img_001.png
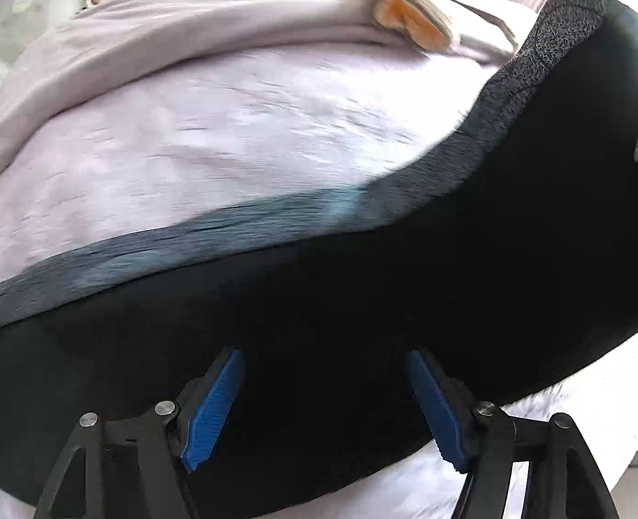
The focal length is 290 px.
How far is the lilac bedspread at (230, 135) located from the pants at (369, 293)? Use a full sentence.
The Euclidean distance from the lilac bedspread at (230, 135) to the pants at (369, 293) measures 13.8 centimetres.
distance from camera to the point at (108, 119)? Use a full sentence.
The point at (108, 119) is at a depth of 18.4 centimetres.
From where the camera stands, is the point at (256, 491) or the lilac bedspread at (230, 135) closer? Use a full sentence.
Between the point at (256, 491) and the lilac bedspread at (230, 135), the one closer to the camera is the point at (256, 491).
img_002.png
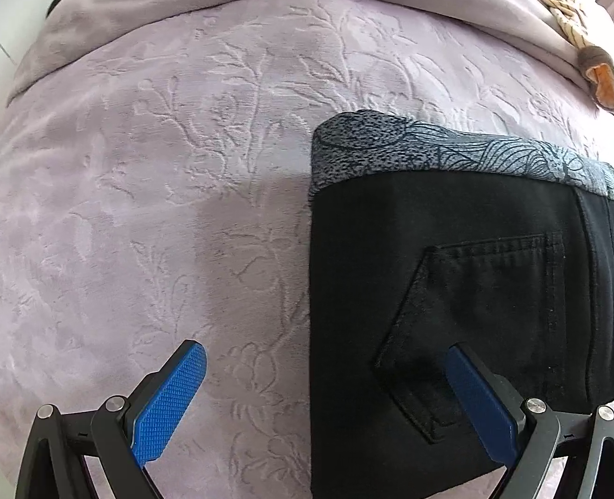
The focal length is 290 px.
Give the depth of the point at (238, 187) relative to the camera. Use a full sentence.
The point at (238, 187) sits 16.8 centimetres from the camera.
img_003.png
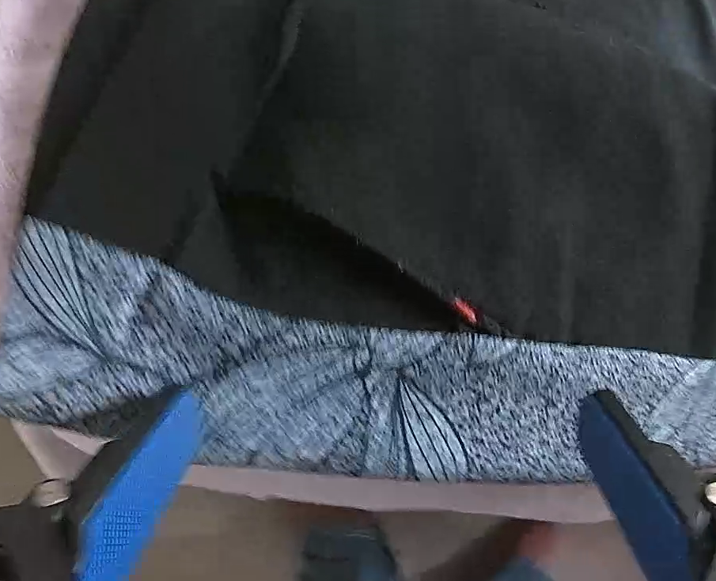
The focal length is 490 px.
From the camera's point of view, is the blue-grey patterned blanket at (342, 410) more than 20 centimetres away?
No.
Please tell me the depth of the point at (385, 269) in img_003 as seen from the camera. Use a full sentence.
Along the camera's viewing axis, the point at (385, 269) in img_003 is 12.9 centimetres out.
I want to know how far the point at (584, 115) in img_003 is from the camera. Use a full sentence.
The depth of the point at (584, 115) in img_003 is 13.9 centimetres.
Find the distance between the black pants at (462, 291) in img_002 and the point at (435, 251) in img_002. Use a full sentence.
From the black pants at (462, 291) in img_002 to the point at (435, 251) in img_002 it is 2.1 centimetres.
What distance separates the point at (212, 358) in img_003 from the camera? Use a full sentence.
Seen from the camera, the point at (212, 358) in img_003 lies at a depth of 11.6 centimetres.
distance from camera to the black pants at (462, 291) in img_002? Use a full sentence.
The estimated depth of the black pants at (462, 291) in img_002 from the camera is 10.8 centimetres.
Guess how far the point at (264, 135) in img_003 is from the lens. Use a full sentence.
Measured from the camera, the point at (264, 135) in img_003 is 12.3 centimetres away.
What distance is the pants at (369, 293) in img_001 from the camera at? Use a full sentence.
From the look of it, the pants at (369, 293) in img_001 is 15.1 centimetres from the camera.
